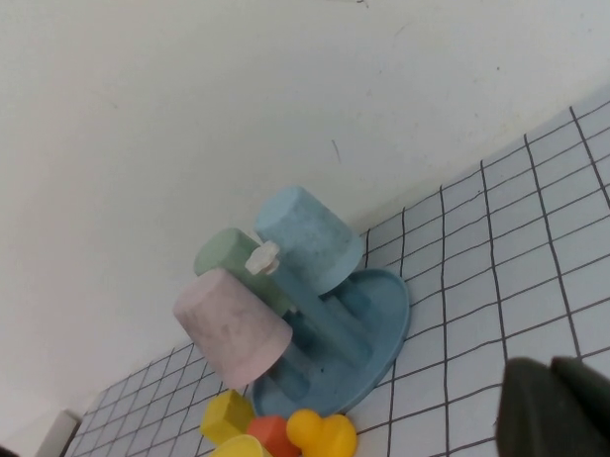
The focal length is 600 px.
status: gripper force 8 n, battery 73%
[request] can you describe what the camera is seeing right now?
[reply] a blue stand with a round base is holding pastel cups in blue, green and pink, and it's sitting on a white surface with a dark grid. a few yellow, red and orange toys are near the base. there's a plain pale wall behind, and the whole view is tilted.
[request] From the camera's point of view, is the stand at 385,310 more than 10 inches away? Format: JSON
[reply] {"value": true}
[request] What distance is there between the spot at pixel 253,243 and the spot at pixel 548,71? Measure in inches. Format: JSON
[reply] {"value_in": 11.6}
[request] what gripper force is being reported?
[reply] the gripper force is 8 n.
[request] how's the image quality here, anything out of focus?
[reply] mostly clear, but the dark gripper parts up close are blurry
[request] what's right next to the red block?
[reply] the red block is between a yellow block and an orange-yellow toy, next to the blue round base.
